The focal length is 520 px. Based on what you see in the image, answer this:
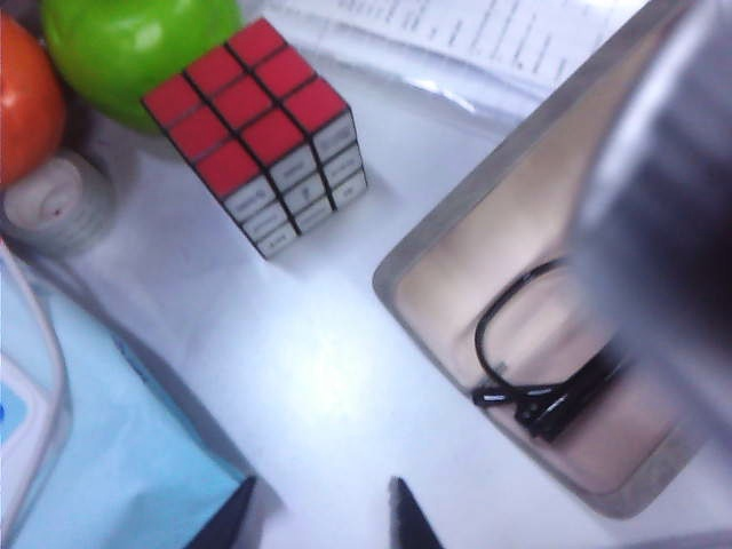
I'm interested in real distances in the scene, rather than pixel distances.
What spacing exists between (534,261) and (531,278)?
0.034 feet

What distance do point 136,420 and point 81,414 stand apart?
0.064ft

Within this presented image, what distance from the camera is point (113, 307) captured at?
23.0 cm

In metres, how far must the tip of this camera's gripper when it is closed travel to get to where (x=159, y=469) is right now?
0.10

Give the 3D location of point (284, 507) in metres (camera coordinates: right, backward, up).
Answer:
(-0.035, -0.197, -0.087)

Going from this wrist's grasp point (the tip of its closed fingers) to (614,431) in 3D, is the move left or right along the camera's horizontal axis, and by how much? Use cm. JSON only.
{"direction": "right", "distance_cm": 8.2}

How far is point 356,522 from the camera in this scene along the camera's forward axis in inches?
7.57

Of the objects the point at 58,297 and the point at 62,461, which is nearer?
the point at 62,461

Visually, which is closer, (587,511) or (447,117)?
(587,511)

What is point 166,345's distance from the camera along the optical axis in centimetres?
22.2

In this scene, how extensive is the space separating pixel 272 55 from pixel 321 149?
4.0 centimetres

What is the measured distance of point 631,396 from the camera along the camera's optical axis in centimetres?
16.2

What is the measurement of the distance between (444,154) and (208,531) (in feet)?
0.62

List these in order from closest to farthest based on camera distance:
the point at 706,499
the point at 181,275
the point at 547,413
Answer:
the point at 547,413
the point at 706,499
the point at 181,275

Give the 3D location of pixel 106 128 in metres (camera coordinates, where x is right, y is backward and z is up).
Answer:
(-0.134, -0.260, 0.073)

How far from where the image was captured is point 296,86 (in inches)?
7.37

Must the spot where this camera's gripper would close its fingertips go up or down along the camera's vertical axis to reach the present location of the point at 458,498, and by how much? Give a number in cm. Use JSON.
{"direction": "down", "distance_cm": 4.3}

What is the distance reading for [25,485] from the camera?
0.549ft

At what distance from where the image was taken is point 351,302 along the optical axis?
0.718 ft

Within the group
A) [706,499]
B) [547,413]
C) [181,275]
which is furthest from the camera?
[181,275]

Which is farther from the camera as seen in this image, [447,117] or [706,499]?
[447,117]

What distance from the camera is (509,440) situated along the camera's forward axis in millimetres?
195

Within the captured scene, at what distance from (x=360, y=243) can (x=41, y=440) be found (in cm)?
13.6

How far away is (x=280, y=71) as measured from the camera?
0.19 meters

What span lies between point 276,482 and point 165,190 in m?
0.14

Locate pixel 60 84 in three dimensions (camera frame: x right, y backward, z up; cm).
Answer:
(-12.8, -21.1, 7.8)

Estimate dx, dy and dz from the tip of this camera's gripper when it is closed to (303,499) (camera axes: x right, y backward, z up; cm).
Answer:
(-1.8, -10.2, -4.6)
